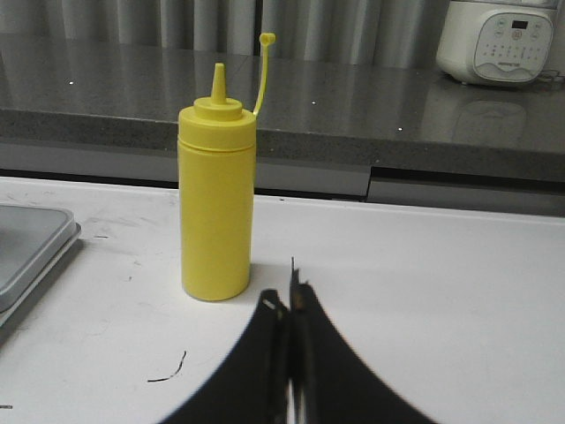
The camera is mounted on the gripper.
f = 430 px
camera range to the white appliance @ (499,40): 88 cm.
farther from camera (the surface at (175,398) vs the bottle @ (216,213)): The bottle @ (216,213).
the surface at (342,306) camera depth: 40 cm.
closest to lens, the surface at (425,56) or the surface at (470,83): The surface at (470,83).
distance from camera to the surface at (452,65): 96 cm.
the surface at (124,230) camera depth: 49 cm.
